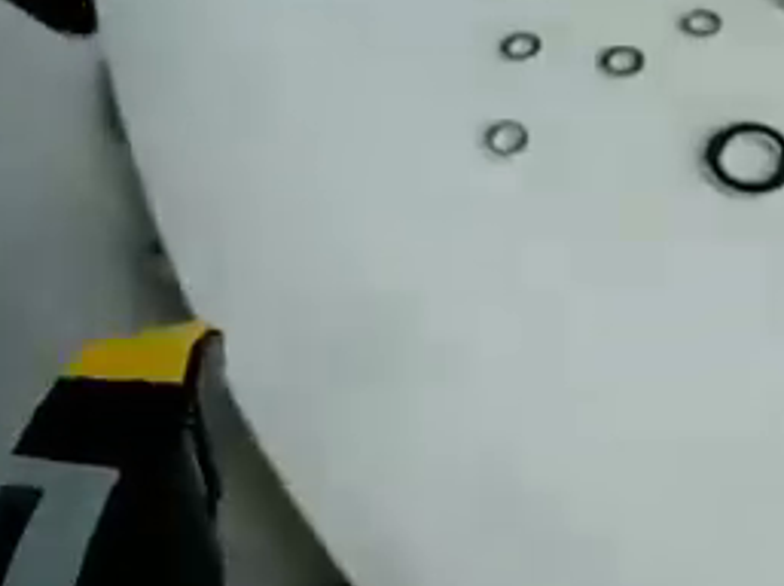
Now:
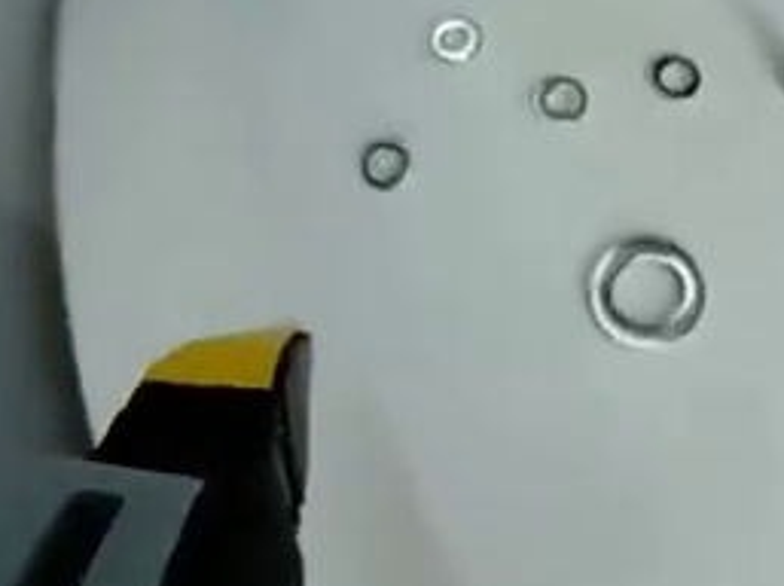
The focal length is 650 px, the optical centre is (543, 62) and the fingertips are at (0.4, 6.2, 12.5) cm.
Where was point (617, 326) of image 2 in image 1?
[735, 188]
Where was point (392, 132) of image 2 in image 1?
[501, 118]
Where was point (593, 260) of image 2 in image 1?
[698, 151]
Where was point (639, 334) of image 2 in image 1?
[753, 189]
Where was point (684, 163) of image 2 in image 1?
[734, 72]
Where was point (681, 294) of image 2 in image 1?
[774, 155]
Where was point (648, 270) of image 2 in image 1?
[743, 145]
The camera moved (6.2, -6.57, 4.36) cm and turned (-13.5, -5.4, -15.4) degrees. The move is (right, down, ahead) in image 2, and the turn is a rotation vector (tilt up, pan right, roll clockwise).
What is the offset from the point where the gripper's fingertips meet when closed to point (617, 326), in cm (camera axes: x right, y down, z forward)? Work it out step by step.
Same point in image 1: (735, 188)
Lens distortion: significant, but it mostly cancels in the depth
With the camera's turn undone = (735, 188) rotated by (13.5, 5.4, 15.4) degrees = (776, 91)
Parallax in y = 91 − 326 = -235 px
Pixels from centre = 91 − 62 = 29 px
Depth = (focal length × move down − pixels from centre × move ahead) ÷ parallax = (650 × (-6.57) − 29 × 4.36) ÷ (-235) = (-4270.5 − 126.44) ÷ (-235) = -4396.94 ÷ (-235) = 18.7 cm
Right of the camera ≈ 2.2 cm
Down from the camera ≈ 8.1 cm
Offset = (right, down, depth) − fingertips = (2.2, 8.1, 18.7) − (0.4, 6.2, 12.5) = (1.8, 1.9, 6.2) cm
Between the fingers? no
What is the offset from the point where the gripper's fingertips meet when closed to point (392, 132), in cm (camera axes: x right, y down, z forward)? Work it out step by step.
Same point in image 1: (501, 118)
Lens distortion: small
With the camera's turn undone = (501, 118) rotated by (13.5, 5.4, 15.4) degrees = (569, -39)
Parallax in x = 569 − 392 = 177 px
Pixels from centre = 569 − 543 = 26 px
Depth = (focal length × move right − pixels from centre × move ahead) ÷ parallax = (650 × 6.2 − 26 × 4.36) ÷ 177 = (4030 − 113.36) ÷ 177 = 3916.64 ÷ 177 = 22.1 cm
Right of the camera ≈ -5.3 cm
Down from the camera ≈ 2.4 cm
Offset = (right, down, depth) − fingertips = (-5.3, 2.4, 22.1) − (0.4, 6.2, 12.5) = (-5.7, -3.8, 9.6) cm
Between the fingers? no
